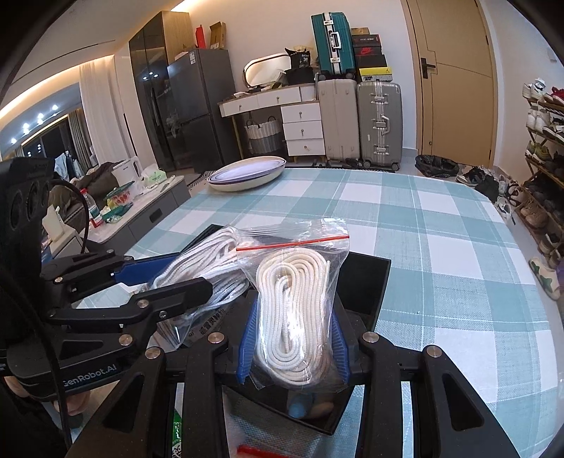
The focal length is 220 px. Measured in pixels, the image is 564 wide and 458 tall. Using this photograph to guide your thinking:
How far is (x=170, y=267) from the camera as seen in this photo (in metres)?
0.14

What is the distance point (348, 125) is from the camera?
59.04 inches

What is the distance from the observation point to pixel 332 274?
4.75 inches

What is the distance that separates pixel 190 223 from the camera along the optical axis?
0.39 meters

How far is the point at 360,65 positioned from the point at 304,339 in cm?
191.2

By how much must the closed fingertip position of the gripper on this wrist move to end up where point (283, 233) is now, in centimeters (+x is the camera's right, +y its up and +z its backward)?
(-0.7, 4.4, -2.0)

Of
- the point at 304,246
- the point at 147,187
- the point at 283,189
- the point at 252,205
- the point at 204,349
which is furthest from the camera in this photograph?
the point at 147,187

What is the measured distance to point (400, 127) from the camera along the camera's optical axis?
1325mm

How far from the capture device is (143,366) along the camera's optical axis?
5.6 cm

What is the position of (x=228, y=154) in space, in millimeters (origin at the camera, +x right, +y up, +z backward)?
(-687, 969, -2129)

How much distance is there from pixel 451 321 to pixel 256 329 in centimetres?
18.7

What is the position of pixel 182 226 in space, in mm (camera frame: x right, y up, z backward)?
(-215, 34, -382)

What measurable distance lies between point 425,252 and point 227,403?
0.27 m

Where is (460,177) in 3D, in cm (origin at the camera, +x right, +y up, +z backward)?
(132.9, 53.2, -127.0)

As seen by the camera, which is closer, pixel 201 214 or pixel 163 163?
pixel 201 214

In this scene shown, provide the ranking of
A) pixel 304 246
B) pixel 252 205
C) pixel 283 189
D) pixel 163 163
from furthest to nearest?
1. pixel 163 163
2. pixel 283 189
3. pixel 252 205
4. pixel 304 246

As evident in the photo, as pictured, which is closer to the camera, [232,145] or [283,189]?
[283,189]

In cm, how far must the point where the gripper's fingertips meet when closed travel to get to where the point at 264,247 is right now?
4.3

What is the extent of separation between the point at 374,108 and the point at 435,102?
2.650 ft

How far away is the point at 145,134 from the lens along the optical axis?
2.27 m

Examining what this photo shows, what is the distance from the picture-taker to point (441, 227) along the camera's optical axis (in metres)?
0.27

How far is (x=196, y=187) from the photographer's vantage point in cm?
192.4

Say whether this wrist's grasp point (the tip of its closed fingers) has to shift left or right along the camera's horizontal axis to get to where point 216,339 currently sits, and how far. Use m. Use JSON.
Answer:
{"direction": "left", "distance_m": 0.032}

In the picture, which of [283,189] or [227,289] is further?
[283,189]

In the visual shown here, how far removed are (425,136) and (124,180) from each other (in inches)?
99.16

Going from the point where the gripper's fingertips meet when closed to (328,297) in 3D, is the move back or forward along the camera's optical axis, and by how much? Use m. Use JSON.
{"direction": "back", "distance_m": 0.019}

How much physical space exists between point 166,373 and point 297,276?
85 mm
